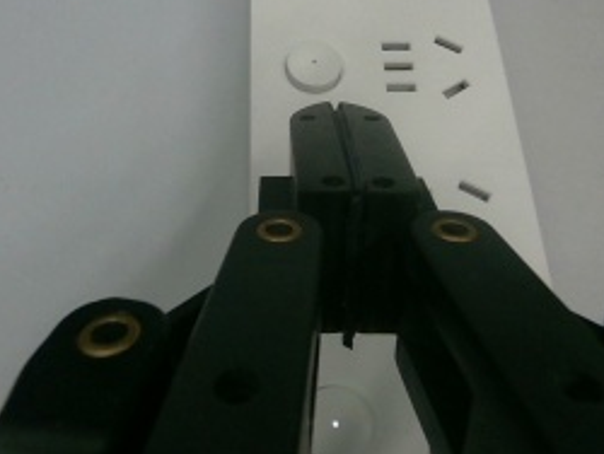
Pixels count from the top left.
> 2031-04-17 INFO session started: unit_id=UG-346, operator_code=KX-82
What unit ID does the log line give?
The unit ID in the log line is UG-346.
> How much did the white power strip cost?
I can't tell its price from the photo.
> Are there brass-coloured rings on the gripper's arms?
Yes, there are.
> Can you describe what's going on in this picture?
A black robotic gripper with its fingers closed together reaches over a white power strip. The strip has slotted socket openings and a round button, and it lies on a plain pale surface. The picture is rather dim and a bit blurry.
